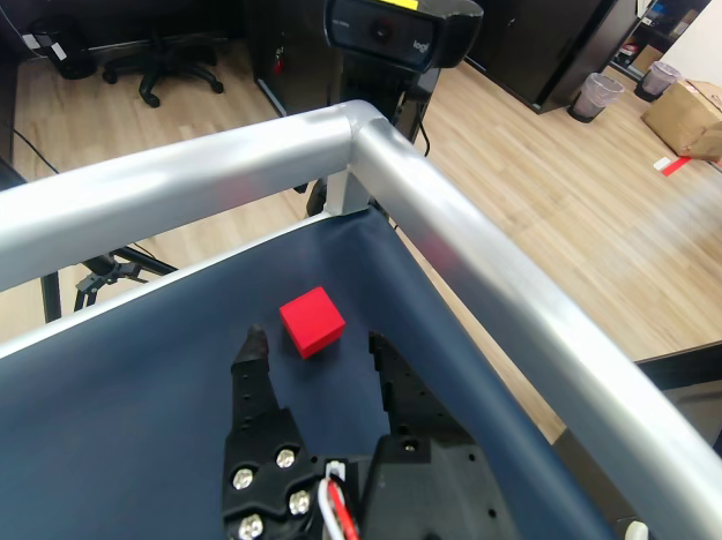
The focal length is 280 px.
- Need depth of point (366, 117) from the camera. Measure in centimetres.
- Approximately 15.9 centimetres.
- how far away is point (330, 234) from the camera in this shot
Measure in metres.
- Estimated at 0.220 metres.
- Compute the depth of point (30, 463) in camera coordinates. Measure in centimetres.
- Around 12.4 centimetres.
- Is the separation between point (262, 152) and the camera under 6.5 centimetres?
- No
